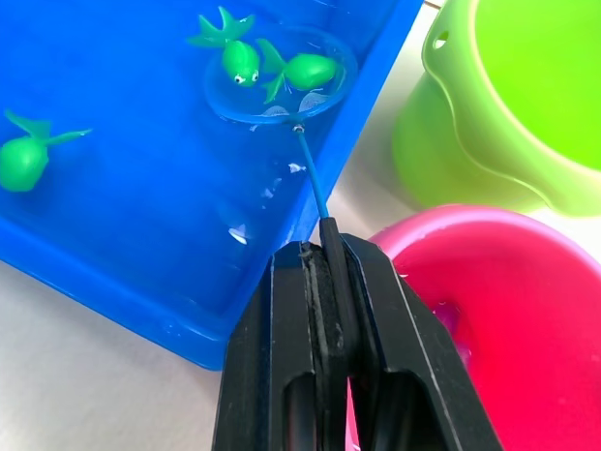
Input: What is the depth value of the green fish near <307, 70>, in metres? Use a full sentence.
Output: In this image, the depth of the green fish near <307, 70> is roughly 0.187m.
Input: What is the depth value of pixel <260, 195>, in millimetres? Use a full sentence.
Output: The range from the camera to pixel <260, 195> is 188mm.
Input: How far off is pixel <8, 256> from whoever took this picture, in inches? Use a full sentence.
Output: Along the camera's viewing axis, pixel <8, 256> is 4.3in out.
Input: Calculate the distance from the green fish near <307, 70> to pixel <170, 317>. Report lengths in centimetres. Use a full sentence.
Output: The 3D distance between the green fish near <307, 70> and pixel <170, 317> comes to 13.4cm.
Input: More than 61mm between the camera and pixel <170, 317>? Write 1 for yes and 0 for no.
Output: 1
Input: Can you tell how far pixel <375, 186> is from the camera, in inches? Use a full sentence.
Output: Pixel <375, 186> lies at roughly 8.1in from the camera.
